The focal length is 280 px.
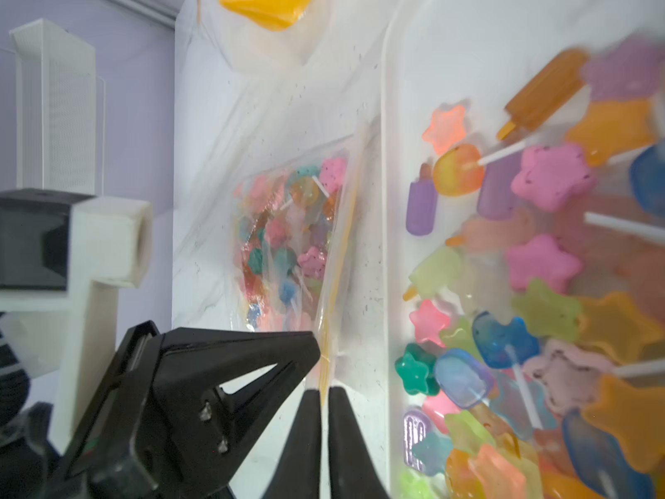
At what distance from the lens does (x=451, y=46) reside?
140 millimetres

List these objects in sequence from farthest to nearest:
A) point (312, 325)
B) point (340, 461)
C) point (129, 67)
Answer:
1. point (129, 67)
2. point (312, 325)
3. point (340, 461)

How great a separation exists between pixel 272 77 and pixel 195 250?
30.2 cm

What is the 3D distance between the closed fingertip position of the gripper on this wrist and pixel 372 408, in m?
0.106

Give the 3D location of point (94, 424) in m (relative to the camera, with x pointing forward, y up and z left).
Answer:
(0.104, -0.063, 0.092)

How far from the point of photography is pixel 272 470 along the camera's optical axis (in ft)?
0.206

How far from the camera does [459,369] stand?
0.420 ft

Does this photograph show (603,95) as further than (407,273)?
No

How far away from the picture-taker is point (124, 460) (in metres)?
0.090

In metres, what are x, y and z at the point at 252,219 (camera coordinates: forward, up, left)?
(0.269, 0.028, 0.079)

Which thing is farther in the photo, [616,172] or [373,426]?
[373,426]

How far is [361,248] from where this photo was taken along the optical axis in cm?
19.1

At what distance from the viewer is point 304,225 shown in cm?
22.3

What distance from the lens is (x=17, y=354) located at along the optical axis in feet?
0.341

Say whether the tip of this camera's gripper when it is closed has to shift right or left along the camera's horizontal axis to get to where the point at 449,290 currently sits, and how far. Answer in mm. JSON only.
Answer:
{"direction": "right", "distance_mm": 61}

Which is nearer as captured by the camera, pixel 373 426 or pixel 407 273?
pixel 407 273

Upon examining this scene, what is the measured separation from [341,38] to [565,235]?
0.186m

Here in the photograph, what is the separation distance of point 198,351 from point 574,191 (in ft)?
0.554

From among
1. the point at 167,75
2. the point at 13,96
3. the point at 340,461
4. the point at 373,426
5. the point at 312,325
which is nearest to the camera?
the point at 340,461

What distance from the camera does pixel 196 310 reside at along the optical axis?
459 millimetres

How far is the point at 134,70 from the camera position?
0.542 meters

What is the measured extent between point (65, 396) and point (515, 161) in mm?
192

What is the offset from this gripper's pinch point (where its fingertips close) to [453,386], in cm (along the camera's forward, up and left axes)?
(3.2, -0.8, -5.7)

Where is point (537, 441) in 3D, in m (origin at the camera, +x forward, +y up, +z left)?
(0.106, -0.064, -0.073)

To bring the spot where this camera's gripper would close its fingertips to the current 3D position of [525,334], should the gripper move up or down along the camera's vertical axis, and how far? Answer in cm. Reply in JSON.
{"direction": "up", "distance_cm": 1.9}

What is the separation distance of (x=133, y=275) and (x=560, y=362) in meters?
0.154

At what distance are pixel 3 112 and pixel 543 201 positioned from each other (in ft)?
2.349
